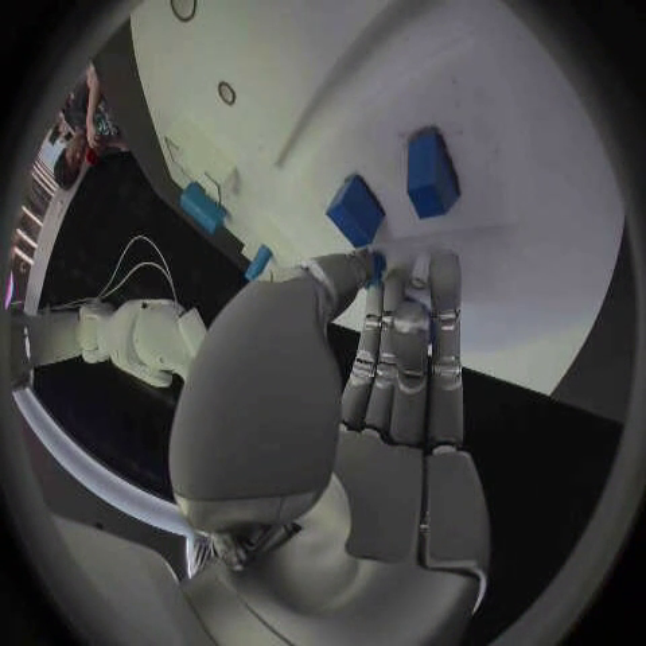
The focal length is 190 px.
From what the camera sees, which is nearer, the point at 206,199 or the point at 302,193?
the point at 302,193

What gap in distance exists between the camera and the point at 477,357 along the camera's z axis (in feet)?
0.446

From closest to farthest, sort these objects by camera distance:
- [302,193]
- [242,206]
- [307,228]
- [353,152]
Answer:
1. [353,152]
2. [302,193]
3. [307,228]
4. [242,206]

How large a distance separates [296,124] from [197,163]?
10.8cm

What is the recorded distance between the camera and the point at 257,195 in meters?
0.135

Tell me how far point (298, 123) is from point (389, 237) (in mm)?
65

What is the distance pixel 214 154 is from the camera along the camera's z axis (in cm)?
10.5

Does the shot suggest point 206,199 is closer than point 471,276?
No

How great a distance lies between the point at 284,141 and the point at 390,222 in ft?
0.204

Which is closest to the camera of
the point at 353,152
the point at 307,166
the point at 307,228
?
the point at 353,152

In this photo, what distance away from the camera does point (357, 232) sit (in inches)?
2.99

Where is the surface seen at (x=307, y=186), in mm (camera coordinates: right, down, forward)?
(-10, -65, 96)

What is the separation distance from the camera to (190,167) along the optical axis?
11.4cm

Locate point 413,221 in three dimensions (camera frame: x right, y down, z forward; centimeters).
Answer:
(4.1, -3.8, 7.3)

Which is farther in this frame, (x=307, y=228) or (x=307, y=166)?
(x=307, y=228)

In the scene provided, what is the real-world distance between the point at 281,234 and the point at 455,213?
0.498 feet

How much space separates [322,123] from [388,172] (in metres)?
0.033

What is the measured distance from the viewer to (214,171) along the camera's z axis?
11.1cm

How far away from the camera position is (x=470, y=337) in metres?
0.122

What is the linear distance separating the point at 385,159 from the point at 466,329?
12.0 centimetres

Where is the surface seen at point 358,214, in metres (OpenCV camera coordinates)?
(0.014, -0.037, 0.072)

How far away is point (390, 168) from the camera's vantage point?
0.194 ft

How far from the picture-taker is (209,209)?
0.609 feet
